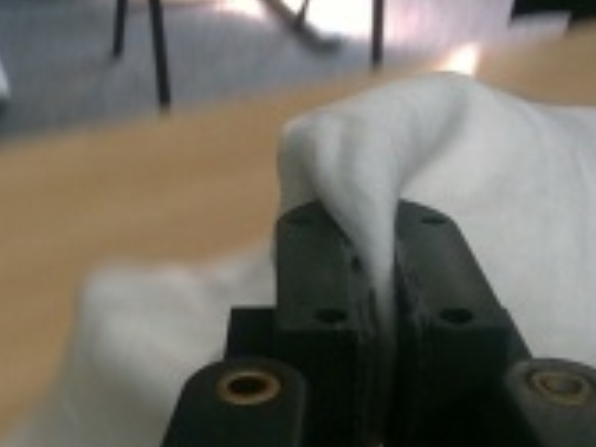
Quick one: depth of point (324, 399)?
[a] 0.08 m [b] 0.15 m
a
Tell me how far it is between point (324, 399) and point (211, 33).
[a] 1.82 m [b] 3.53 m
a
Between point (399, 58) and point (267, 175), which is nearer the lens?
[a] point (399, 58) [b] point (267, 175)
b
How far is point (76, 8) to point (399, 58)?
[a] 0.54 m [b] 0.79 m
b
